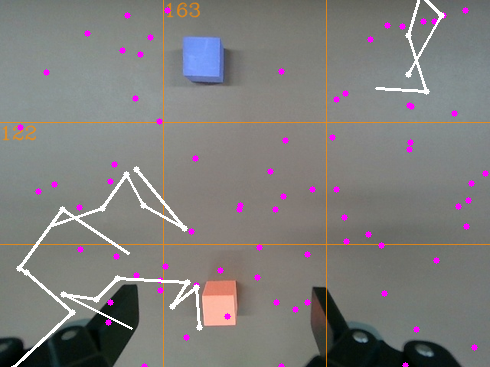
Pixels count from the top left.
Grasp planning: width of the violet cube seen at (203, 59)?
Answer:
0.067 m
